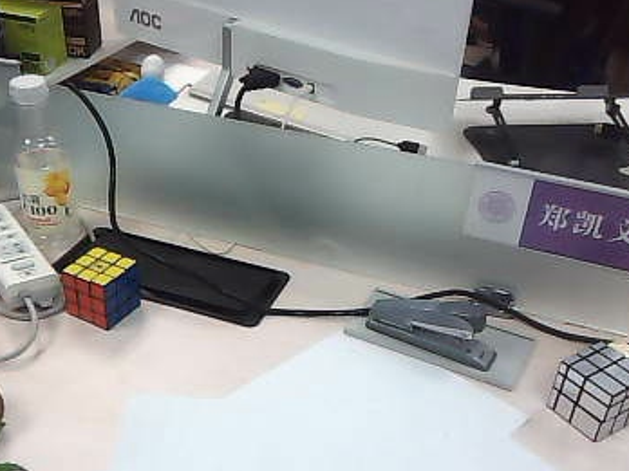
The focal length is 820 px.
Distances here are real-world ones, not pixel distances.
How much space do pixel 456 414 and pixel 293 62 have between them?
49.6cm

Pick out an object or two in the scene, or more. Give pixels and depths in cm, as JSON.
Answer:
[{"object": "silver cube", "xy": [600, 390], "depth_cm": 74.4}, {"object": "power strip", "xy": [13, 255], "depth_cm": 89.2}, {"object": "stapler", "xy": [434, 332], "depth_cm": 85.9}]

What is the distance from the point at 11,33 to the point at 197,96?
286mm

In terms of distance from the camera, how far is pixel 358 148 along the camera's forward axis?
903mm

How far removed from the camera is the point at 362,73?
1004mm

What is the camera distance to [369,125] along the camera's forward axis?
113.5cm

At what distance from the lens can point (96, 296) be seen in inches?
33.00

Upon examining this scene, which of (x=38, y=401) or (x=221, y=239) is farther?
(x=221, y=239)

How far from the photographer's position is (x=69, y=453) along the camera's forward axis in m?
0.707

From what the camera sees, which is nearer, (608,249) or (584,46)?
(608,249)

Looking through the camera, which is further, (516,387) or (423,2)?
(423,2)

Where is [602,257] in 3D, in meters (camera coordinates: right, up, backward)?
(0.292, -0.023, -0.859)

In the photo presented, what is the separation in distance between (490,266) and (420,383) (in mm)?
173

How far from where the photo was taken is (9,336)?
83.9 cm

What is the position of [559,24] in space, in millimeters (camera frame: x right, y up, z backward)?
(537, 463, -1900)

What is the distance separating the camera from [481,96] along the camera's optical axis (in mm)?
1204

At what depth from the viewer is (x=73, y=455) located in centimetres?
70.5

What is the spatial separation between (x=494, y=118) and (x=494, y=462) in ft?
1.949
